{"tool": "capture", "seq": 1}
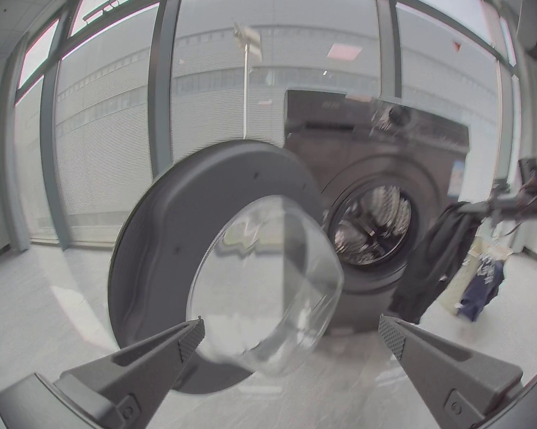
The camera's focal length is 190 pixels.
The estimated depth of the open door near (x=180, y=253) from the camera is 17.5cm.
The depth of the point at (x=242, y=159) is 21.3cm.
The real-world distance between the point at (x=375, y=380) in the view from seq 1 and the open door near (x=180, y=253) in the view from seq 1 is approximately 73.6cm.
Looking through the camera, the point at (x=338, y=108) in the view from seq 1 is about 38.5cm away.
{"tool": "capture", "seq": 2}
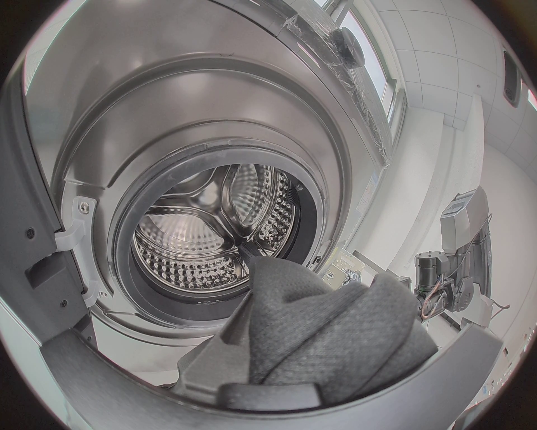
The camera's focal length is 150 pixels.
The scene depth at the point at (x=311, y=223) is 25.4cm.
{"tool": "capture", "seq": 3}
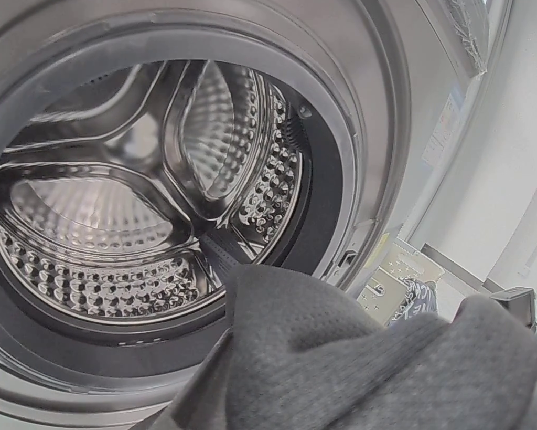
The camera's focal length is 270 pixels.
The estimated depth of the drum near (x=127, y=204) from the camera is 43.4cm.
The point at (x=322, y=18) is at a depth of 14.3cm.
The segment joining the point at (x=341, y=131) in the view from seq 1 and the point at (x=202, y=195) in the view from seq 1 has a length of 37.2cm.
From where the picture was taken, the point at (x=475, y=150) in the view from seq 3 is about 174.9cm away.
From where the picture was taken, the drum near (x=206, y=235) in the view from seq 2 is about 47.1cm away.
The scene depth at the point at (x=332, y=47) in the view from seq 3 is 15.9cm.
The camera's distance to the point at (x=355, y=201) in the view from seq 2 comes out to 28.2cm.
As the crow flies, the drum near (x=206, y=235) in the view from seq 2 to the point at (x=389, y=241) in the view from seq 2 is 231.8cm.
